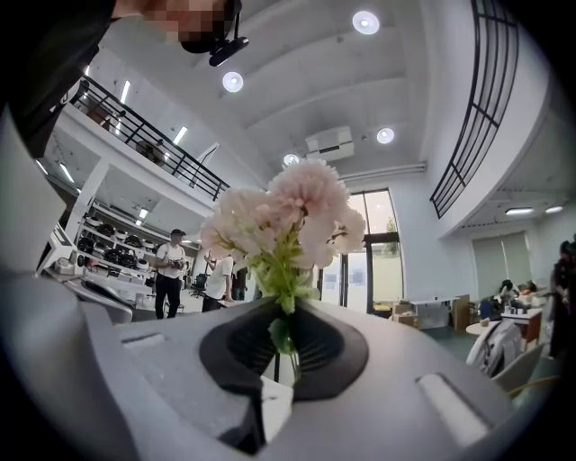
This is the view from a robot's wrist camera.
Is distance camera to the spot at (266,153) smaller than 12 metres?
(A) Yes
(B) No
(A)
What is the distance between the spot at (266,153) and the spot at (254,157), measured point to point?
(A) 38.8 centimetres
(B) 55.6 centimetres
(B)
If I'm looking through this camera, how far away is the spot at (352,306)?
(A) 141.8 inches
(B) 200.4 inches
(A)
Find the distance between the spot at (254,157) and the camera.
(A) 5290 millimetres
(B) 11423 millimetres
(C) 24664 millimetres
(A)
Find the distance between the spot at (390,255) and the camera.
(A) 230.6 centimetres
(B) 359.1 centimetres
(B)
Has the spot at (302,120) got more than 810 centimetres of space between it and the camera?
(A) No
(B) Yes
(A)
